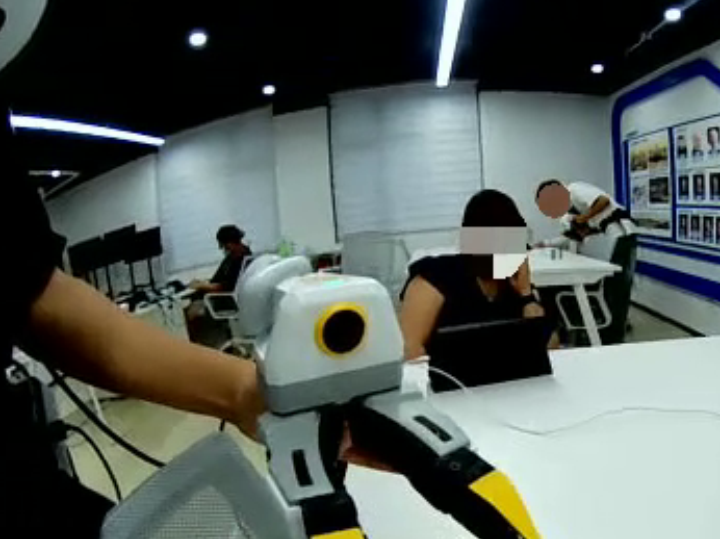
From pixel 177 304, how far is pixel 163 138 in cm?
270.3

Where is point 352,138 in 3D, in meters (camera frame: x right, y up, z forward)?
(-0.144, 1.487, 4.850)

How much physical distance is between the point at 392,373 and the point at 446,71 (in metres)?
4.303

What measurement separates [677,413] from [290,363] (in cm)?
59.1

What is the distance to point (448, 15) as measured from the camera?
9.158 ft

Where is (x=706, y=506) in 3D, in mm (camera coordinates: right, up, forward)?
(348, -231, 293)

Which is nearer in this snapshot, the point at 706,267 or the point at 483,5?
the point at 706,267

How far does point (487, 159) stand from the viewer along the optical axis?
15.156 feet

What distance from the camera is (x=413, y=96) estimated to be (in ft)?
15.449

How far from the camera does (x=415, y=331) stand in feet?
3.832

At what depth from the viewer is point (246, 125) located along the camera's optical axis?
501.3 cm

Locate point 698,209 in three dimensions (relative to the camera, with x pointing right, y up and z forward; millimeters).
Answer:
(2566, 647, 2709)

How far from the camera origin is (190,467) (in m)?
0.327

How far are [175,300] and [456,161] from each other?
315.7cm

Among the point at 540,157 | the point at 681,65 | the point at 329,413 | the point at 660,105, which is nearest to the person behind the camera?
the point at 329,413

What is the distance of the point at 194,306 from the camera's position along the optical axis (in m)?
4.287

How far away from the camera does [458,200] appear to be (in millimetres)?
4719

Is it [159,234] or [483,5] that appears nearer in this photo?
[483,5]

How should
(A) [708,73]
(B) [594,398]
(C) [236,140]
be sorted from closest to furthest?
(B) [594,398], (A) [708,73], (C) [236,140]

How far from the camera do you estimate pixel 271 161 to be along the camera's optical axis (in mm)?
4995

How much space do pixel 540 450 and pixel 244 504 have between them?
1.205ft

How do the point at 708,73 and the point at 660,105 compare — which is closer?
the point at 708,73

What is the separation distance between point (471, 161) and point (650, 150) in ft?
6.247
